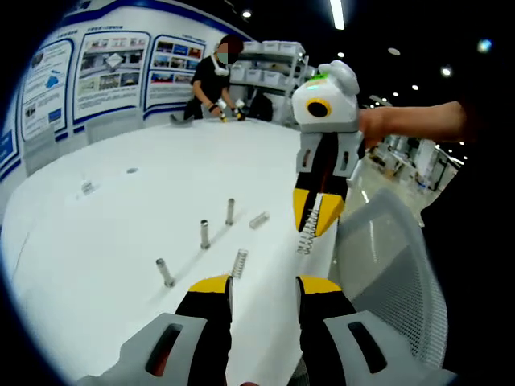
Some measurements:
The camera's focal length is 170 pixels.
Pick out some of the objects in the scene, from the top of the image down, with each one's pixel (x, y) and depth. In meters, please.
1. white storage bin: [237, 71]; 2.232 m
2. white storage bin: [253, 75]; 2.216 m
3. white storage bin: [271, 78]; 2.136 m
4. metal cylinder: [231, 203]; 0.311 m
5. metal cylinder: [260, 219]; 0.358 m
6. metal cylinder: [205, 243]; 0.268 m
7. metal cylinder: [169, 281]; 0.192 m

